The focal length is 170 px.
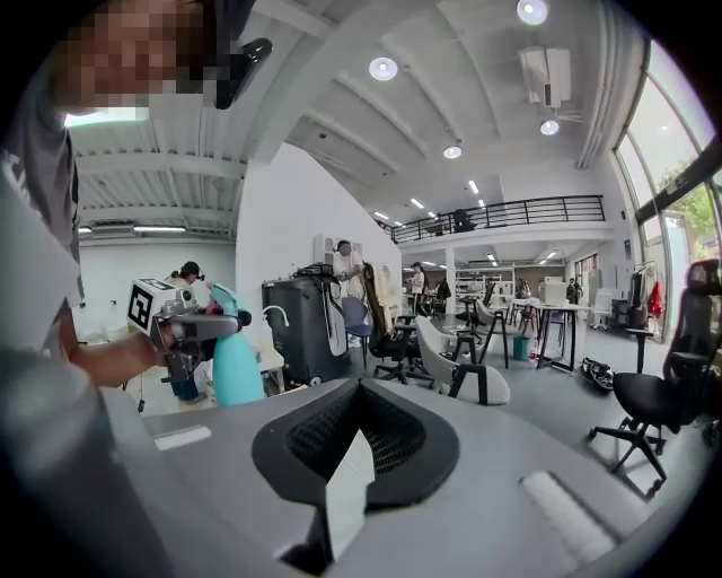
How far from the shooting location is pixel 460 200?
7.30 meters

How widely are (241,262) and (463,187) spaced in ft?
28.57

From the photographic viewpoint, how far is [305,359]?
142.3 cm

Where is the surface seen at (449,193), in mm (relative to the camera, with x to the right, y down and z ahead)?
(4091, -4602, 6927)

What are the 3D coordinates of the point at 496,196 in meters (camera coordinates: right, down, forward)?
(6.253, -4.396, 6.168)

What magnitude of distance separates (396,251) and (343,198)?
217.1cm

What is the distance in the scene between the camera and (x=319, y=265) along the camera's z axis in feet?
5.47

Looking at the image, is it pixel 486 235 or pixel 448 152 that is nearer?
pixel 448 152

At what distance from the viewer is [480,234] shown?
4.72 metres

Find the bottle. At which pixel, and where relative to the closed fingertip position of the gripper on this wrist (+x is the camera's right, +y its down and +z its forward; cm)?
[234,367], offset (-17.8, 5.7, 9.4)

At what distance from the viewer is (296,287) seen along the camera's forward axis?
143.5 cm

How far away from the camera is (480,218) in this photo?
16.131ft

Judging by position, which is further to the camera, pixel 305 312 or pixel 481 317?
pixel 481 317

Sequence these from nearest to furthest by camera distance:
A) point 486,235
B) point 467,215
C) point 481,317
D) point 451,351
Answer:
point 451,351 → point 481,317 → point 486,235 → point 467,215

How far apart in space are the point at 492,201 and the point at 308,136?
848.0 cm

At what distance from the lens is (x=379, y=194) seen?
7515 mm

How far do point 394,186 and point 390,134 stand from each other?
2.75 m

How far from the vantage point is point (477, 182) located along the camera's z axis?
5.72 meters
